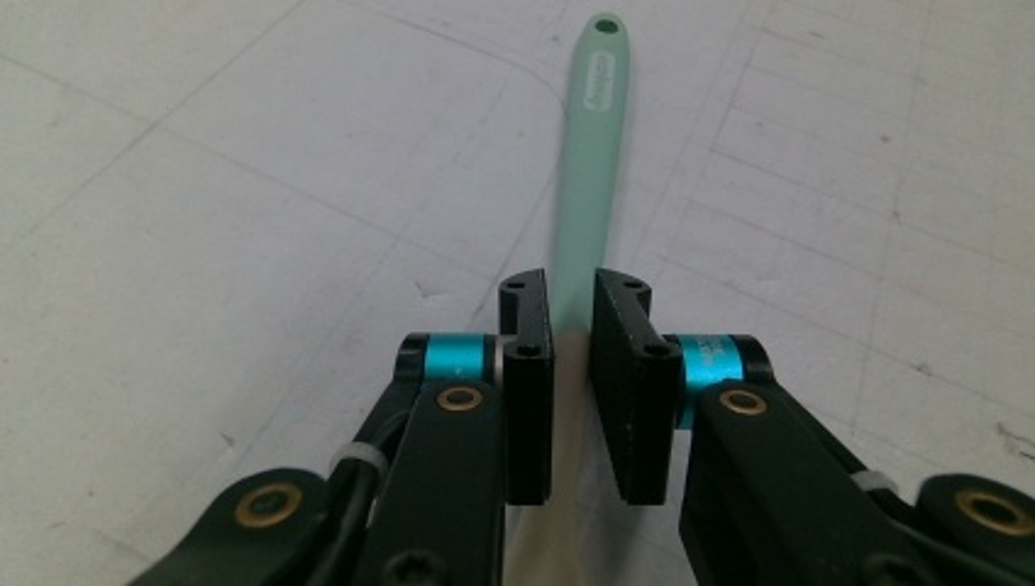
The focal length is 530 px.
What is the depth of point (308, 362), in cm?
10.6
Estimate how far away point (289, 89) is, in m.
0.145
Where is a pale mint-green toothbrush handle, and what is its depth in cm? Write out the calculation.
Position in the image: (599, 84)
Edge pixels: (563, 170), (614, 176)
Span in pixels = sqrt((614 - 563)^2 + (176 - 170)^2) = 51 px
Physical span: about 1.3 cm
Depth = focal length * physical span / span in pixels = 530 * 1.3 / 51 = 13.5 cm
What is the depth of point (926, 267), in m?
0.126
